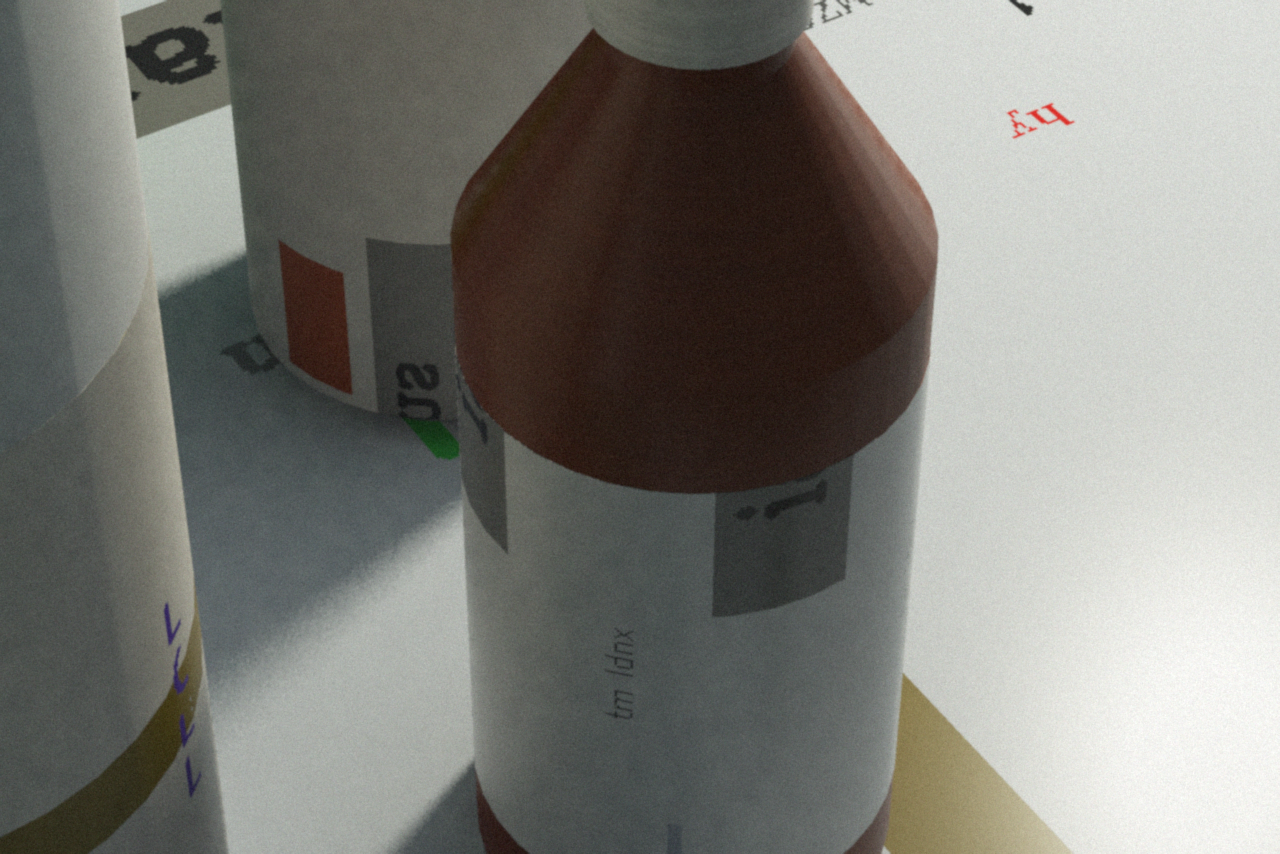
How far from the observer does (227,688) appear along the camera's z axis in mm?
548

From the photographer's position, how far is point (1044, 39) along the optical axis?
2.243 ft

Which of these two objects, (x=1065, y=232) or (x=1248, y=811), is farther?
(x=1065, y=232)

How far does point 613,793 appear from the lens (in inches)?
18.92

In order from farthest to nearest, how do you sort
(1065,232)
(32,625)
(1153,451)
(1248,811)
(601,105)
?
(1065,232), (1153,451), (1248,811), (601,105), (32,625)

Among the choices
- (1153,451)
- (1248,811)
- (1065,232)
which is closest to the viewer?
(1248,811)

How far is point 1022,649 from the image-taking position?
556mm

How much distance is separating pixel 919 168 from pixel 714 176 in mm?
239

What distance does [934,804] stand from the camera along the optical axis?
53.0 cm

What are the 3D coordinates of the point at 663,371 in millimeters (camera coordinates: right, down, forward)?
(3, -7, 423)

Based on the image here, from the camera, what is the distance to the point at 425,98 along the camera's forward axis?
538 millimetres

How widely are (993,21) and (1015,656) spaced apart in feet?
0.60

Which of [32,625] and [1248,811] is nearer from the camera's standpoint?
[32,625]

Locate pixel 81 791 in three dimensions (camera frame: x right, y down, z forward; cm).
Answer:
(-7.0, 4.6, 40.9)

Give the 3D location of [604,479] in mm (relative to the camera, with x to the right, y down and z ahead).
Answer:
(-5, 7, 437)

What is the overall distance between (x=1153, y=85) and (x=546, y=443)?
272 millimetres

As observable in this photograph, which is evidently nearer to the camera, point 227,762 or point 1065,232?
point 227,762

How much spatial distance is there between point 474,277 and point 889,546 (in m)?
0.07

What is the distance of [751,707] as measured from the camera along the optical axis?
0.47 meters

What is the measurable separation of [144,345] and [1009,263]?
27.6 cm

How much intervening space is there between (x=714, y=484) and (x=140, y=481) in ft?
0.27

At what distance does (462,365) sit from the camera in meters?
0.45

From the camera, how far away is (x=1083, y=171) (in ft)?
2.14
